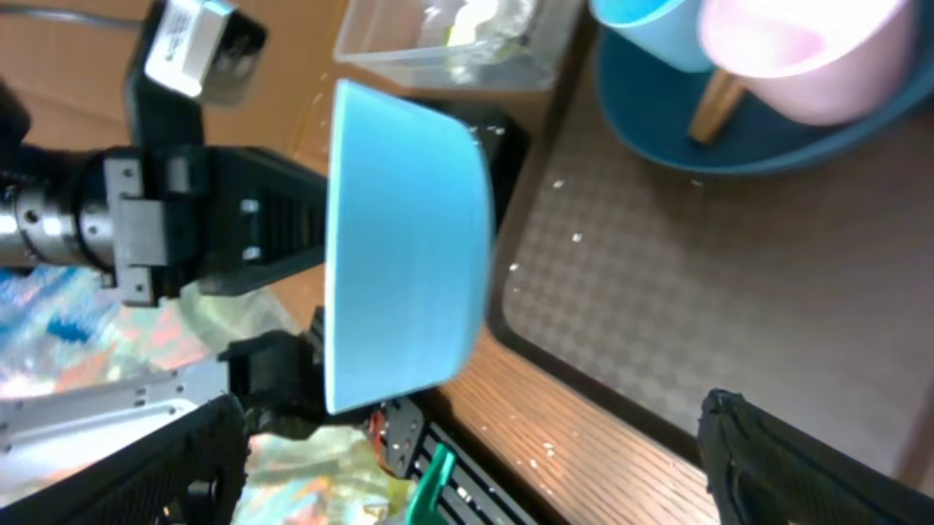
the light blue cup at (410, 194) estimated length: 0.094 metres
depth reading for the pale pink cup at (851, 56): 0.191 metres
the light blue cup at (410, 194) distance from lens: 0.136 metres
